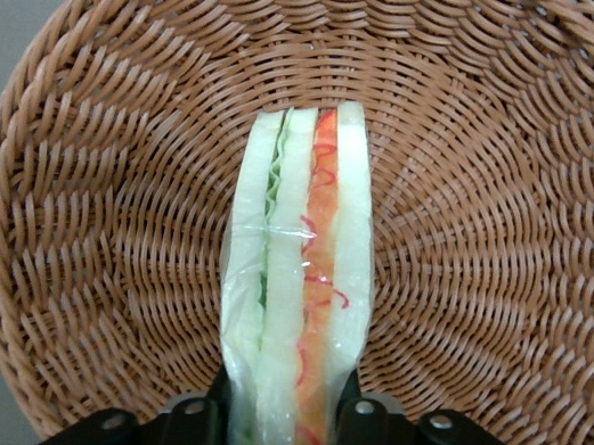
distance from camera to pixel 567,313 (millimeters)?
Around 202 millimeters
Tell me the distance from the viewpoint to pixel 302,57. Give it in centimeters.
Around 20.2 centimeters
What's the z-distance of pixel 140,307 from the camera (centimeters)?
Around 23.3 centimeters
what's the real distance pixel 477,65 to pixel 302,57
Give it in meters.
Around 0.077 meters
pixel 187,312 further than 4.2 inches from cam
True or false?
True
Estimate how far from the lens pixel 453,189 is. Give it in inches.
Around 8.1 inches
